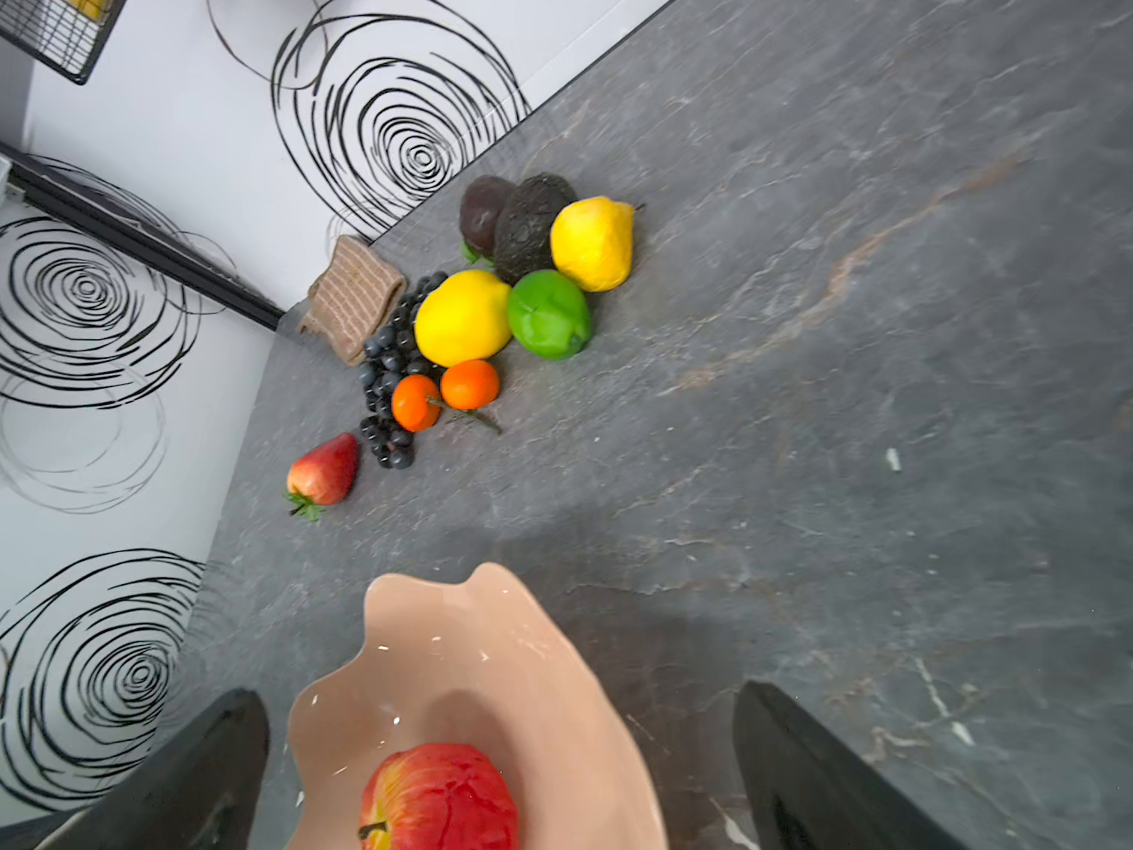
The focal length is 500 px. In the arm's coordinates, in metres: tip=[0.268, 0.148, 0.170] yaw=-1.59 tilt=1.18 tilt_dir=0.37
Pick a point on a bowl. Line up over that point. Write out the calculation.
Bowl: at (466, 668)
Spot straight below the gripper: (773, 731)
Offset right in the image ≈ -0.147 m
Offset up in the image ≈ 0.032 m
Image right, in the arm's axes = (cos(yaw), sin(yaw)) = (cos(-1.59), sin(-1.59)) = (-0.019, -1.000)
Image up, in the arm's axes = (-sin(yaw), cos(yaw)) = (1.000, -0.019)
Move = offset right × image right + offset up × image up = -0.147 × (-0.019, -1.000) + 0.032 × (1.000, -0.019) = (0.035, 0.146) m
Goal = tip + move = (0.268, 0.148) + (0.035, 0.146) = (0.303, 0.294) m
Distance to move = √(0.035² + 0.146²) = 0.150 m
Lined up before the move (within 0.02 m)? 0.150 ≥ 0.02, so no
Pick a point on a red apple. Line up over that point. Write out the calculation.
Red apple: at (436, 812)
Spot straight below the gripper: (773, 731)
Offset right in the image ≈ -0.129 m
Offset up in the image ≈ -0.026 m
Image right, in the arm's axes = (cos(yaw), sin(yaw)) = (cos(-1.59), sin(-1.59)) = (-0.019, -1.000)
Image up, in the arm's axes = (-sin(yaw), cos(yaw)) = (1.000, -0.019)
Move = offset right × image right + offset up × image up = -0.129 × (-0.019, -1.000) + (-0.026) × (1.000, -0.019) = (-0.024, 0.129) m
Goal = tip + move = (0.268, 0.148) + (-0.024, 0.129) = (0.244, 0.277) m
Distance to move = √((-0.024)² + 0.129²) = 0.131 m
Lined up before the move (within 0.02 m)? 0.131 ≥ 0.02, so no
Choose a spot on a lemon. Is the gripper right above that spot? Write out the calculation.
Lemon: at (462, 322)
Spot straight below the gripper: (773, 731)
Offset right in the image ≈ -0.131 m
Offset up in the image ≈ 0.246 m
Image right, in the arm's axes = (cos(yaw), sin(yaw)) = (cos(-1.59), sin(-1.59)) = (-0.019, -1.000)
Image up, in the arm's axes = (-sin(yaw), cos(yaw)) = (1.000, -0.019)
Move = offset right × image right + offset up × image up = -0.131 × (-0.019, -1.000) + 0.246 × (1.000, -0.019) = (0.248, 0.126) m
Goal = tip + move = (0.268, 0.148) + (0.248, 0.126) = (0.516, 0.274) m
Distance to move = √(0.248² + 0.126²) = 0.278 m
Lined up (within 0.02 m)? 0.278 ≥ 0.02, so no
